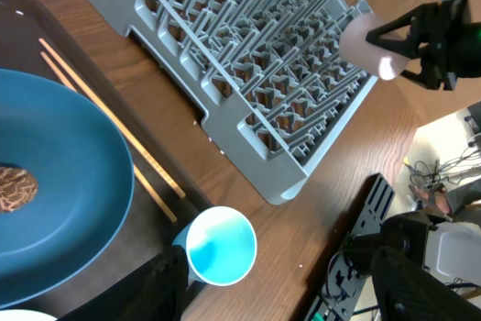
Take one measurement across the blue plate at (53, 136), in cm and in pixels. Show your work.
Real span ~ 18.3 cm
Edge pixels: (60, 85), (60, 282)
Span in pixels = 282 - 85 = 197 px
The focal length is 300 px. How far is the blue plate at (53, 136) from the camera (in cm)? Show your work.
Distance from the camera = focal length * real span / span in pixels = 300 * 18.3 / 197 = 27.9 cm
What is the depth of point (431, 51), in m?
0.332
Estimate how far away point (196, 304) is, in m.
0.345
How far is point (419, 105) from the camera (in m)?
0.876
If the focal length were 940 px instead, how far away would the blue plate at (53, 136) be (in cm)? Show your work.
Distance from the camera = focal length * real span / span in pixels = 940 * 18.3 / 197 = 87.3 cm
